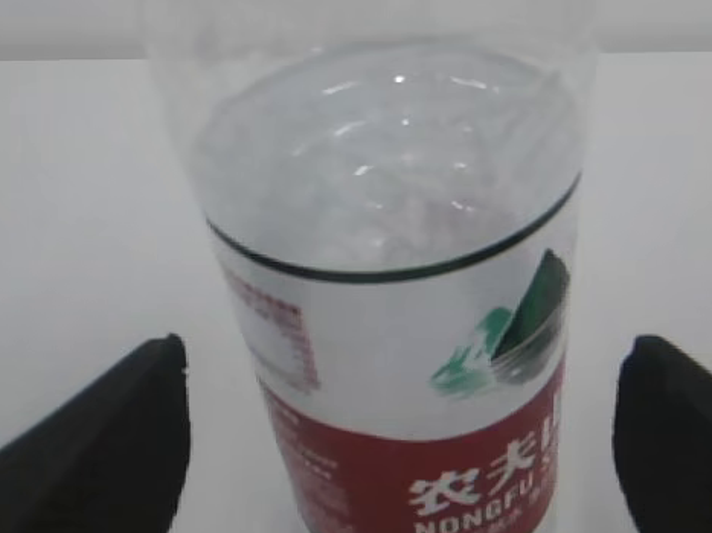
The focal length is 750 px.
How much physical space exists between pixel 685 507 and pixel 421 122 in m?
0.27

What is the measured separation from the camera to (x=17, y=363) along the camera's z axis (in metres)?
0.27

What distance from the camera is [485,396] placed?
0.12 metres

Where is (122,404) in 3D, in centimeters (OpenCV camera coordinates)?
(-2.8, 1.7, 9.6)

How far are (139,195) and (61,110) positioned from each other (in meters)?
0.10

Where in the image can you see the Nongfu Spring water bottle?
(394, 329)

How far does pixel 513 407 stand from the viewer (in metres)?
0.13

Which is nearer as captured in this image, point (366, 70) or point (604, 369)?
point (604, 369)

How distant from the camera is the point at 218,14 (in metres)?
0.40

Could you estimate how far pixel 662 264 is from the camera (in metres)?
0.26

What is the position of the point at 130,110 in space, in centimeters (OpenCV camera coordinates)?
(-11.3, -7.9, 38.0)

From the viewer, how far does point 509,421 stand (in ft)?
0.42

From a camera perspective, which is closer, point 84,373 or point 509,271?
point 509,271

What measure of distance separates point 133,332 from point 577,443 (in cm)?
15.3

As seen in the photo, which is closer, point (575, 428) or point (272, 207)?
point (575, 428)

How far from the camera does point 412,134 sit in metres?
0.34

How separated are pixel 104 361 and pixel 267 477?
0.253 feet

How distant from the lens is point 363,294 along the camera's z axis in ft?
0.33
